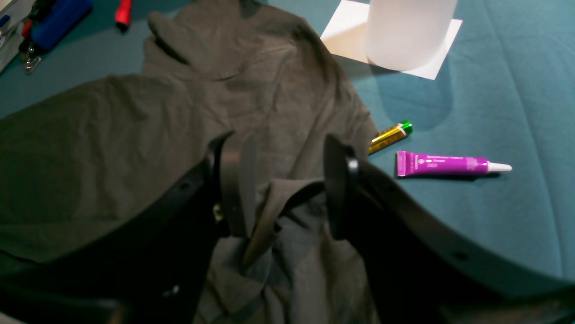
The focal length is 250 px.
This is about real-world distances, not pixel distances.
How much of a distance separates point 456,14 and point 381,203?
0.307 m

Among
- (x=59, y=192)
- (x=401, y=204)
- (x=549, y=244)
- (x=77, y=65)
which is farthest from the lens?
(x=77, y=65)

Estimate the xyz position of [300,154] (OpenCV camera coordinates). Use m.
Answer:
(0.013, -0.009, 0.266)

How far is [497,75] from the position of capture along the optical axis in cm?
24.1

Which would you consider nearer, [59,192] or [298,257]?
[298,257]

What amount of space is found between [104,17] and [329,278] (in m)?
0.574

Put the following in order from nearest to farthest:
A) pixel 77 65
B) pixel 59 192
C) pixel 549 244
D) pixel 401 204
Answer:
1. pixel 401 204
2. pixel 549 244
3. pixel 59 192
4. pixel 77 65

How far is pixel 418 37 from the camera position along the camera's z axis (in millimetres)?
237

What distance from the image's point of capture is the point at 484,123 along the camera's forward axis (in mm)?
231

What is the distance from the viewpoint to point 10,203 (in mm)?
349

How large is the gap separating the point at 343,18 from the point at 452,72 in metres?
0.144

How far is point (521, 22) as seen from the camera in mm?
249

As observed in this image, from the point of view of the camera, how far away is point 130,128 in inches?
13.22

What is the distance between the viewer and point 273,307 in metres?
0.217

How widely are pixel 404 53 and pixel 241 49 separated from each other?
8.12 inches

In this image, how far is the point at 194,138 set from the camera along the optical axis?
304mm

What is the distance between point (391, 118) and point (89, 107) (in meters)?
0.427

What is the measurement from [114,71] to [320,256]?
416mm

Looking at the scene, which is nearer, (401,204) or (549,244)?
(401,204)

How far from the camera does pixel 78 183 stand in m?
0.329

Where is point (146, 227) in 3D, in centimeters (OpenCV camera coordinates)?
(-3.6, 1.7, 6.3)

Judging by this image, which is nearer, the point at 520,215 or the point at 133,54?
the point at 520,215

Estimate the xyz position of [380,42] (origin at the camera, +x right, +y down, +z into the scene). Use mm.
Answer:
(97, -126, 259)
